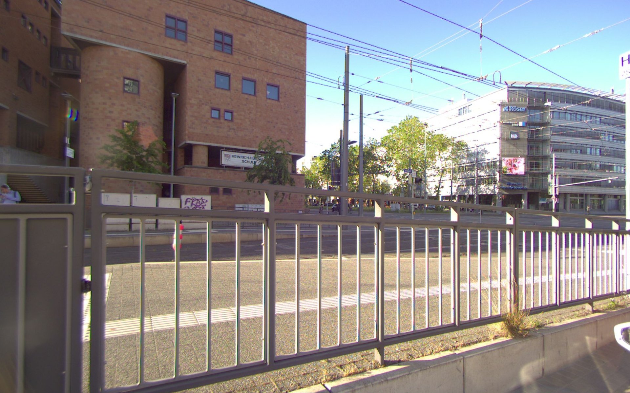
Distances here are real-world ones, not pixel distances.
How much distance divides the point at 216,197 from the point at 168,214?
55.2 ft

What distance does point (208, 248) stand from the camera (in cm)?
921

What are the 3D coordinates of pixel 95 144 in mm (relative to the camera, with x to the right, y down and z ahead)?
(-17022, -4042, 24832)

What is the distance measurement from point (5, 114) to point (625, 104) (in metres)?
36.4

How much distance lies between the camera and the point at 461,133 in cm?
7694

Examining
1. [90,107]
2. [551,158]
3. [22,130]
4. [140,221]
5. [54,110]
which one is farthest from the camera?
[551,158]

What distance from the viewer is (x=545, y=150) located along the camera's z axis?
6632 cm

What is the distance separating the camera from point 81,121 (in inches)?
995

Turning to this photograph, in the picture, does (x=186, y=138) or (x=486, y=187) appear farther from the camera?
(x=486, y=187)

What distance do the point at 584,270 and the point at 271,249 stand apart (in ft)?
23.1

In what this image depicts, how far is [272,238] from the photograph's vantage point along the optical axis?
1185 cm

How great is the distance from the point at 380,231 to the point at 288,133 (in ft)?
68.3

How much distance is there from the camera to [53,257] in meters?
7.42

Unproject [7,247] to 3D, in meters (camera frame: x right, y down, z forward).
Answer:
(-8.01, 1.21, 8.34)

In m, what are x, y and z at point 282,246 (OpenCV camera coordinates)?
(-1.09, 1.41, 10.05)

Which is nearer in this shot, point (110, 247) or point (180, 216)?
point (110, 247)

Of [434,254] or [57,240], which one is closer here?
[434,254]

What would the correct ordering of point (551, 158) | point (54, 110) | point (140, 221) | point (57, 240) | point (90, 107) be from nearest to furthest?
point (57, 240) < point (140, 221) < point (90, 107) < point (54, 110) < point (551, 158)

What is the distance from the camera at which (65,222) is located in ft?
37.2

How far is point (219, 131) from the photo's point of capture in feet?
96.8

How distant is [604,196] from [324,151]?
6397cm

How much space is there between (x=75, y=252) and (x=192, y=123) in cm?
2170

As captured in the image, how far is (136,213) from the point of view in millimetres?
12242
